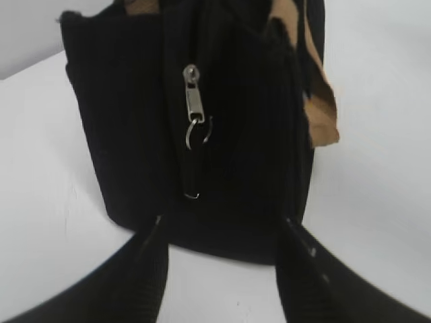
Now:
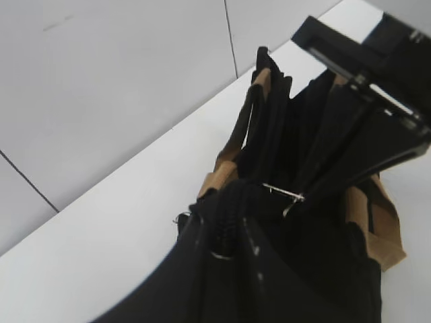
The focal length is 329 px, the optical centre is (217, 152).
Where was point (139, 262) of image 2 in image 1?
[19, 153]
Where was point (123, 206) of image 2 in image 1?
[7, 95]
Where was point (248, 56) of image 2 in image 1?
out of view
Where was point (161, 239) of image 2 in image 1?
[51, 130]
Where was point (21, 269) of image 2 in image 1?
out of view
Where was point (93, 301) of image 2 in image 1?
out of view
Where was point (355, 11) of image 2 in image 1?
out of view
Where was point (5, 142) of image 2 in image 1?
out of view
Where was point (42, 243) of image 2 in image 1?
out of view
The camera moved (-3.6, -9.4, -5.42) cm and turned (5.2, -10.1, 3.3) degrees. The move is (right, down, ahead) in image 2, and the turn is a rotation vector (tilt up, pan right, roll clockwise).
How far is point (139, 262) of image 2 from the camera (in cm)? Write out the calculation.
In image 1: (19, 153)
Lens distortion: small
With the camera's turn undone = (19, 153) rotated by (-5.2, 10.1, -3.3) degrees = (91, 191)
Disparity in y = 191 − 262 = -71 px
Pixels from centre = 191 − 152 = 39 px
Depth = (focal length × move down − pixels from centre × move ahead) / disparity = (329 × (-9.4) − 39 × (-5.42)) / (-71) = (-3092.6 − (-211.38)) / (-71) = -2881.22 / (-71) = 40.6 cm
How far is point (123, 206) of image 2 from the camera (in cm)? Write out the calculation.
In image 1: (7, 95)
Lens distortion: small
With the camera's turn undone = (7, 95) rotated by (-5.2, 10.1, -3.3) degrees = (81, 138)
Disparity in y = 138 − 206 = -68 px
Pixels from centre = 138 − 152 = -14 px
Depth = (focal length × move down − pixels from centre × move ahead) / disparity = (329 × (-9.4) − (-14) × (-5.42)) / (-68) = (-3092.6 − 75.88) / (-68) = -3168.48 / (-68) = 46.6 cm
